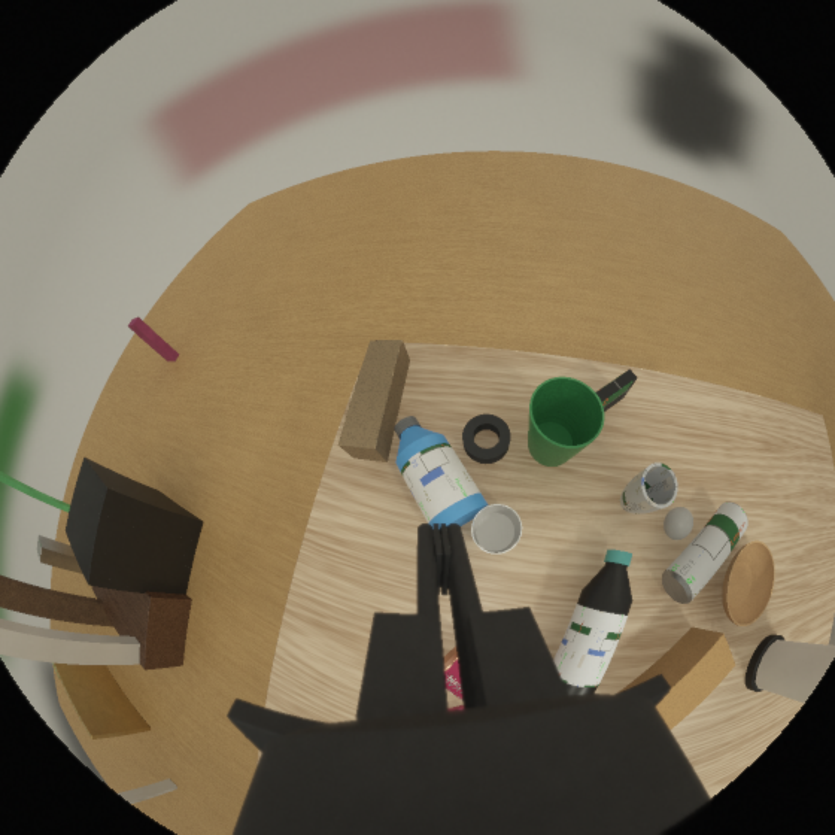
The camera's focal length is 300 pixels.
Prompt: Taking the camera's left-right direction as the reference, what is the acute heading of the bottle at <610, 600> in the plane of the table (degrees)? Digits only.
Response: 67

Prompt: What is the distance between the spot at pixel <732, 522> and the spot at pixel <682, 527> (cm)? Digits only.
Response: 7.9

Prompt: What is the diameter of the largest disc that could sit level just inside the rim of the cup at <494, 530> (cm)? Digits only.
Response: 4.8

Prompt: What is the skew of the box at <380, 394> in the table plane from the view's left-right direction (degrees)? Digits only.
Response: 80

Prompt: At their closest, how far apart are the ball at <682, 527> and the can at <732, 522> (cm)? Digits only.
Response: 1.2

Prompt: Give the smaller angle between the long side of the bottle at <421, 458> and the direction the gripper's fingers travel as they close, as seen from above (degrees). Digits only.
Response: 61

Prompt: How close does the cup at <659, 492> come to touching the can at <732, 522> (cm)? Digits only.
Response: 7.3

